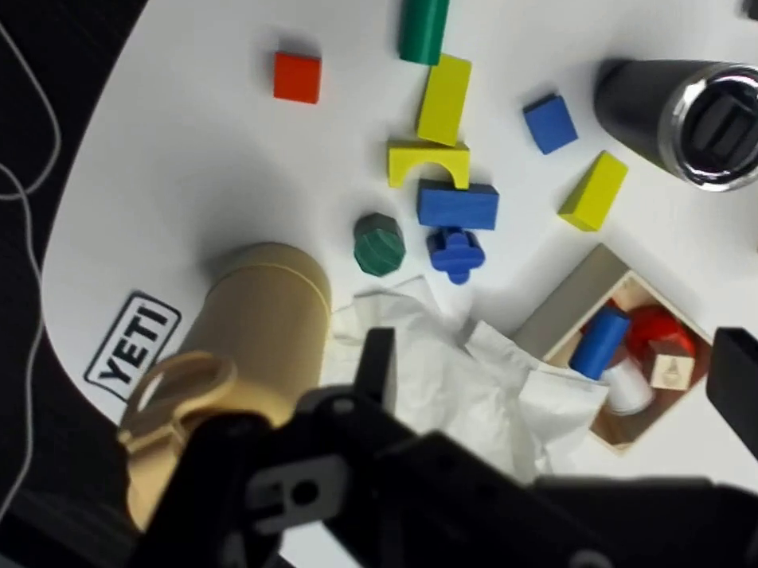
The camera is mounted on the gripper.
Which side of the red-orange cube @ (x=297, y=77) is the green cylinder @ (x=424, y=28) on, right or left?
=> right
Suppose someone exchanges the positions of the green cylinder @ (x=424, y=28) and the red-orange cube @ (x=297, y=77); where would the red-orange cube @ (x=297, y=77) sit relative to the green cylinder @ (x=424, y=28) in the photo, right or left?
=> right
